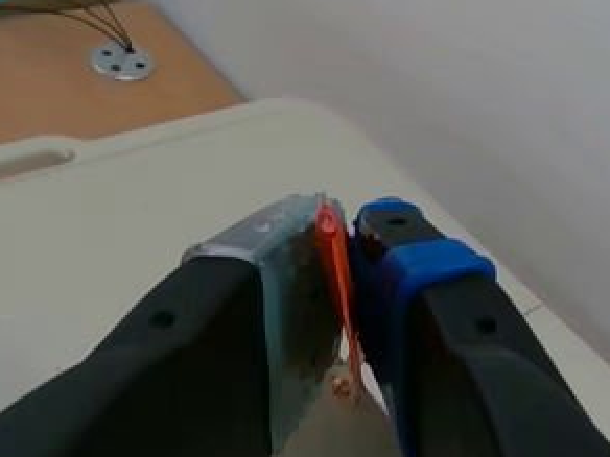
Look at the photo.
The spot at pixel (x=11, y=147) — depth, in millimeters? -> 580 millimeters
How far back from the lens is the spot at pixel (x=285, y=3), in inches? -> 36.1 inches
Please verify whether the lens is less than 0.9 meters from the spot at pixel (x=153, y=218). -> Yes
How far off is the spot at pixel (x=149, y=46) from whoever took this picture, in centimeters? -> 107.3 centimeters
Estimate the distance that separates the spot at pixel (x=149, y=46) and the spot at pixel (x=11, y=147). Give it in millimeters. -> 524 millimeters
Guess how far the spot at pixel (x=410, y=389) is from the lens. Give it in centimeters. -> 10.5 centimeters
